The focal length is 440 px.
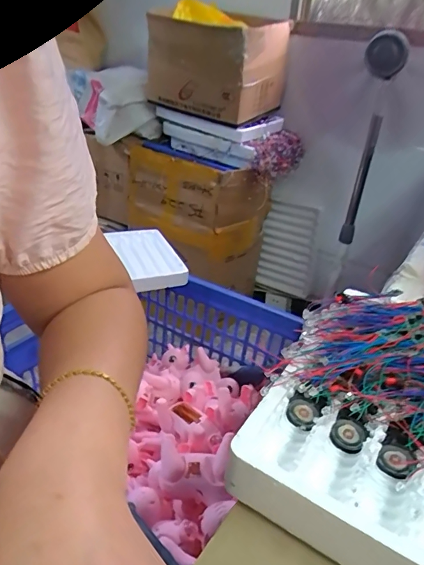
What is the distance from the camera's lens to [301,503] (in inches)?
9.61

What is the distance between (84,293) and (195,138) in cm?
121.7

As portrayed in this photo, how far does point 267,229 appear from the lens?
1.70 meters

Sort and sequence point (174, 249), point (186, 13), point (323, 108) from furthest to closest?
1. point (186, 13)
2. point (174, 249)
3. point (323, 108)

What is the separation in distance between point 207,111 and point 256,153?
0.626ft

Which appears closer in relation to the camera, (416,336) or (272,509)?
(272,509)

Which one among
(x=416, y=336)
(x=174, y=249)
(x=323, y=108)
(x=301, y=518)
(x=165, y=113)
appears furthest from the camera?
(x=165, y=113)

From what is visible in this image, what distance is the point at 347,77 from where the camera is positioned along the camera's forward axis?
0.99 m

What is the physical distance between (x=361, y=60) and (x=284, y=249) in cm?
79.9

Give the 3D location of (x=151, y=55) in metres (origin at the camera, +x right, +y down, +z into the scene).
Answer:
(-0.186, -0.693, 1.346)

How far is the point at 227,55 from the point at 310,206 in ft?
1.87

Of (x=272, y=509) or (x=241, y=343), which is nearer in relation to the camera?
(x=272, y=509)

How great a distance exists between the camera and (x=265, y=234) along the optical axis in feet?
5.63

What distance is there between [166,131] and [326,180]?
55.7 cm

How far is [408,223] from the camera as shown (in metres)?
1.16

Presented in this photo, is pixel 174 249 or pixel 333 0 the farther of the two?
pixel 333 0

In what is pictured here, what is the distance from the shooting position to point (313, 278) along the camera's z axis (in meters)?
1.66

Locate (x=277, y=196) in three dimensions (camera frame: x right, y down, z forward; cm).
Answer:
(24.1, -31.7, 162.6)

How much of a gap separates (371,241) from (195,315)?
0.58 m

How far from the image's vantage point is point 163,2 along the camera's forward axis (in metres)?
1.25

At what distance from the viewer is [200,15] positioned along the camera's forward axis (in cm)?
133.3

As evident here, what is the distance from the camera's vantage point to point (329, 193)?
4.643ft

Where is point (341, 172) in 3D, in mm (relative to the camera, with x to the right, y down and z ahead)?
(387, -329, 1319)
